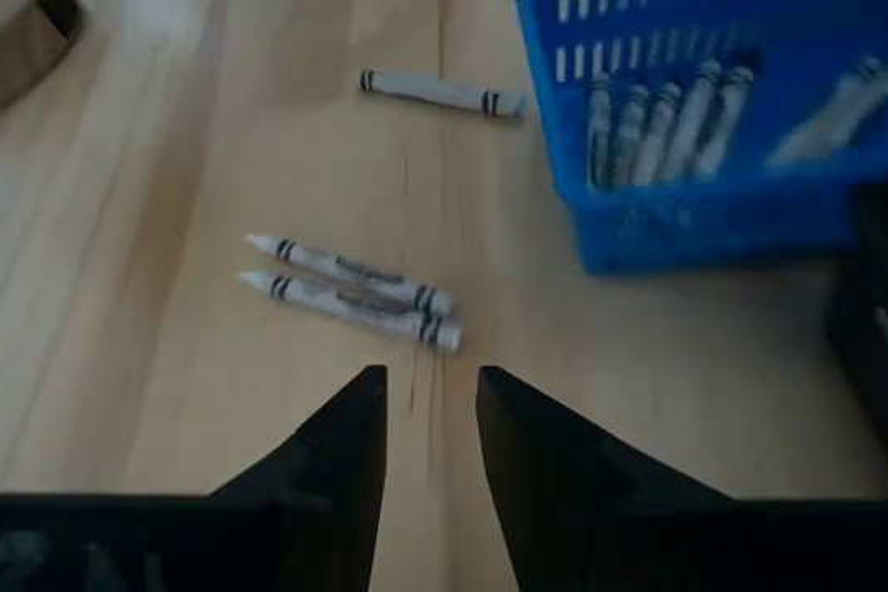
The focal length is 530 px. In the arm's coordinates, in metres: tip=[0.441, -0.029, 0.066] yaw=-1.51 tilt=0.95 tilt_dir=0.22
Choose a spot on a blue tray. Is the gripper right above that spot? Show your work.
Blue tray: pixel (714, 196)
Going straight down, the gripper lands at: (467, 475)
Gap right in the image: about 0.069 m
Gap up in the image: about 0.048 m
Image right, in the arm's axes = (cos(yaw), sin(yaw)) = (cos(-1.51), sin(-1.51)) = (0.061, -0.998)
Image up, in the arm's axes = (-sin(yaw), cos(yaw)) = (0.998, 0.061)
Move = gap right * image right + gap up * image up = 0.069 * (0.061, -0.998) + 0.048 * (0.998, 0.061) = (0.052, -0.066) m
New position = tip + move = (0.441, -0.029) + (0.052, -0.066) = (0.493, -0.095) m
Length of the move = sqrt(0.052^2 + (-0.066)^2) = 0.084 m
Lined up (within 0.02 m)? 0.084 >= 0.02, so no
